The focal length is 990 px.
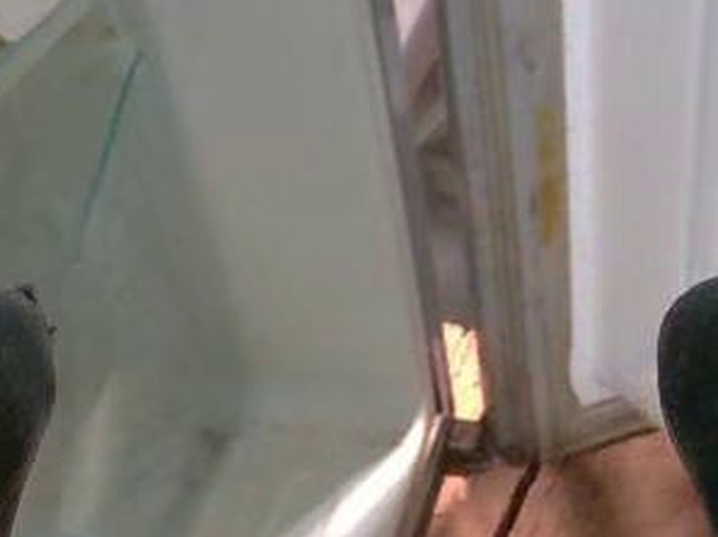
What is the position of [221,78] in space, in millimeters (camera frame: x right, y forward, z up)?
(-47, 328, 65)

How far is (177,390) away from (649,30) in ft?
0.760

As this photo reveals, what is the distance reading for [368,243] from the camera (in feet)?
1.196

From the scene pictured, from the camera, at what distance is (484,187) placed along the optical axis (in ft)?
1.101

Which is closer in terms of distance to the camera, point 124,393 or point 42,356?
point 42,356

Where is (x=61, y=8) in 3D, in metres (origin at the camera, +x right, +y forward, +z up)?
(-0.089, 0.285, 0.078)

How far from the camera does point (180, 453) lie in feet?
1.325

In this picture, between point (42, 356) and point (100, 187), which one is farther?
point (100, 187)

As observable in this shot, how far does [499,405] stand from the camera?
416mm

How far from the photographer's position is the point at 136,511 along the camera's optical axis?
1.240 ft

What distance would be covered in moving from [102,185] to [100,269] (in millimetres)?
30

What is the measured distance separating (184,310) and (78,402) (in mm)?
71

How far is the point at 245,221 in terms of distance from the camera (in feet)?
1.217

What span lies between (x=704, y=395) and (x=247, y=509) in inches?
12.59

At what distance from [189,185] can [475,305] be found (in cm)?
11.9

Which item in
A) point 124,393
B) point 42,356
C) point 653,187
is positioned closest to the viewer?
point 42,356

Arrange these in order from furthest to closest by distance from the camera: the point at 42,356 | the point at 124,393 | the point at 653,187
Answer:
the point at 124,393 > the point at 653,187 > the point at 42,356

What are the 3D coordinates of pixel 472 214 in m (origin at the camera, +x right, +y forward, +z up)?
(0.039, 0.346, 0.019)

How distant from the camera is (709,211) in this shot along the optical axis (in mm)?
275

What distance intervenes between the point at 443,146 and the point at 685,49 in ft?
0.327

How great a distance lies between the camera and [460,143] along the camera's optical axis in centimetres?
32.7

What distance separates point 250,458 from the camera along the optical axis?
0.413 m
